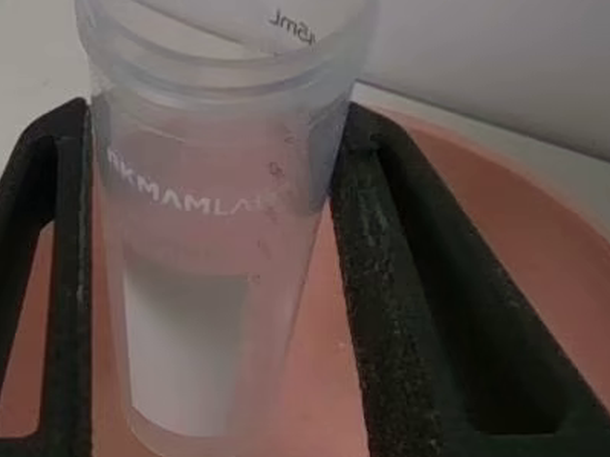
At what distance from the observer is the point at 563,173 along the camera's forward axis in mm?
290

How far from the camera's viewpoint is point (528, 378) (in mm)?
88

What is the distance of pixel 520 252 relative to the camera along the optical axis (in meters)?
0.205

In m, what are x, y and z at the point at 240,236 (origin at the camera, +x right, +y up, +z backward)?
(-0.008, -0.001, -0.120)

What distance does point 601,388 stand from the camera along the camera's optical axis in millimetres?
201

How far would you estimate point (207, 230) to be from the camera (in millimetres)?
118

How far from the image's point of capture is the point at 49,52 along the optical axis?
0.950ft

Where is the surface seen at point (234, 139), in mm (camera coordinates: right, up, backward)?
(-8, 10, -107)

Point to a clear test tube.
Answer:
(223, 127)

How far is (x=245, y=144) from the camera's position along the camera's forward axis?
108mm

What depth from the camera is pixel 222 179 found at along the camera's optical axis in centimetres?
11.2
